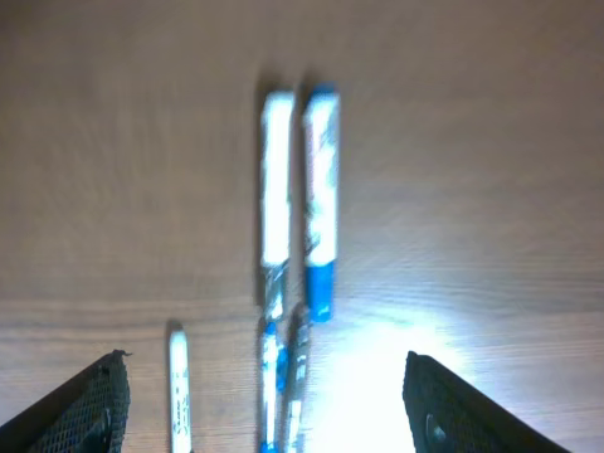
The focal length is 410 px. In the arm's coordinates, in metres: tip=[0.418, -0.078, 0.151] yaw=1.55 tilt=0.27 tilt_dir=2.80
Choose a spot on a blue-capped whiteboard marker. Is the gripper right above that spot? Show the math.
Blue-capped whiteboard marker: at (321, 115)
Going straight down, the gripper lands at: (247, 238)
Offset right in the picture ≈ 0.040 m
Offset up in the picture ≈ 0.073 m
Picture right, in the arm's axes = (cos(yaw), sin(yaw)) = (cos(1.55), sin(1.55)) = (0.021, 1.000)
Picture up, in the arm's axes = (-sin(yaw), cos(yaw)) = (-1.000, 0.021)
Move = offset right × picture right + offset up × picture up = 0.040 × (0.021, 1.000) + 0.073 × (-1.000, 0.021) = (-0.072, 0.042) m
Goal = tip + move = (0.418, -0.078) + (-0.072, 0.042) = (0.346, -0.036) m
Distance to move = √((-0.072)² + 0.042²) = 0.083 m
Lined up (within 0.02 m)? 0.083 ≥ 0.02, so no
